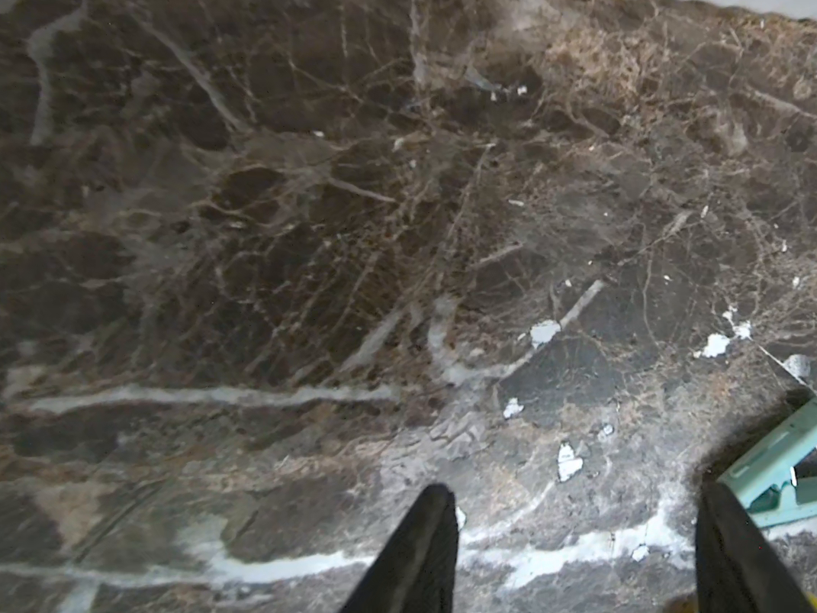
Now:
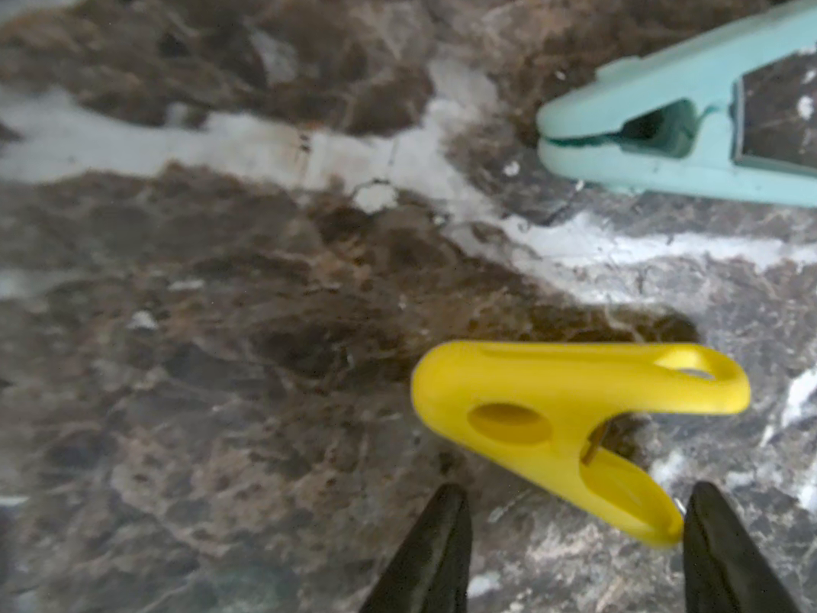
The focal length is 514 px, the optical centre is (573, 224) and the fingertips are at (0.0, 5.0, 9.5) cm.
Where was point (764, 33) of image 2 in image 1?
[799, 443]
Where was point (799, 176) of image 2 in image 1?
out of view
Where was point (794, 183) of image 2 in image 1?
out of view
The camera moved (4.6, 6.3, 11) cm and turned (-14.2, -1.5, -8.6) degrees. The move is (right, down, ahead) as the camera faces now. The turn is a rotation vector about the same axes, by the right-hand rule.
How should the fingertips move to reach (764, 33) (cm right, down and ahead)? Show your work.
Same point in image 1: (799, 443)
Lens distortion: small, but non-square pixels can throw off triangulation
Depth ≈ 7.6 cm
Right of the camera = (x − centre x) × depth / focal length = (764 − 573) × 7.6 / 514 = 2.8 cm
Down from the camera = (y − centre y) × depth / focal length = (33 − 224) × 7.6 / 514 = -2.8 cm
From the fingertips = (right, down, depth) − fingertips = (2.8, -2.8, 7.6) − (0.0, 5.0, 9.5) = (2.8, -7.8, -1.9) cm
Would closing now pinch that exact spot? no
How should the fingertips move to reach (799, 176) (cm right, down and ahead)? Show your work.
Same point in image 1: out of view, so can't triangulate
Depth ≈ 8.5 cm
Right of the camera = (x − centre x) × depth / focal length = (799 − 573) × 8.5 / 514 = 3.7 cm
Down from the camera = (y − centre y) × depth / focal length = (176 − 224) × 8.5 / 514 = -0.8 cm
From the fingertips = (right, down, depth) − fingertips = (3.7, -0.8, 8.5) − (0.0, 5.0, 9.5) = (3.7, -5.8, -1.0) cm
Would closing now pinch that exact spot? no
